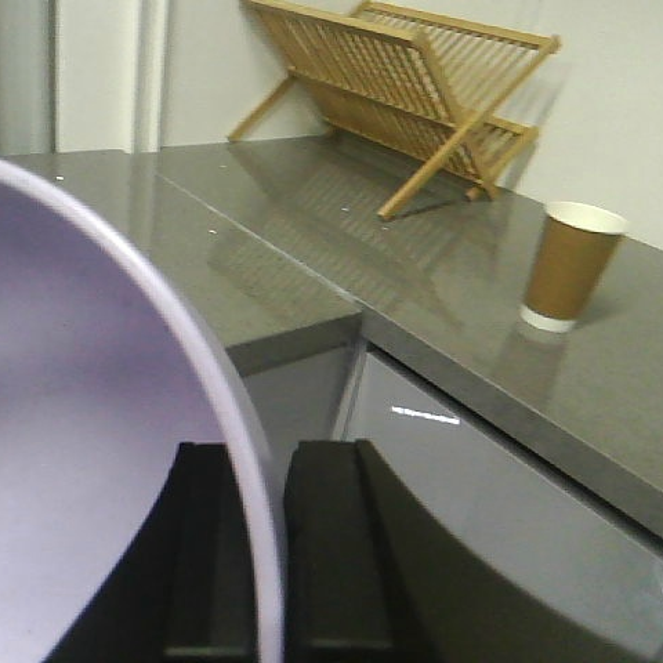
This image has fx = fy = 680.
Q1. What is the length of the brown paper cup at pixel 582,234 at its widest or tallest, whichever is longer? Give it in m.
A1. 0.152 m.

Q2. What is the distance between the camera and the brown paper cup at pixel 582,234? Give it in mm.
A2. 732 mm.

